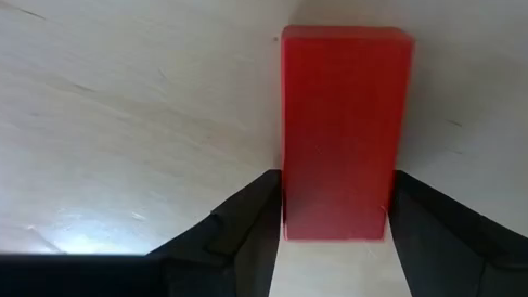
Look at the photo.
Operator here: in the gripper camera, should I jog up or down to aim at the red block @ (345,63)?
(A) up
(B) down
=> (A) up
I'd like the distance from the camera to the red block.
(A) 8 cm
(B) 16 cm
(C) 4 cm
(D) 2 cm
=> (A) 8 cm
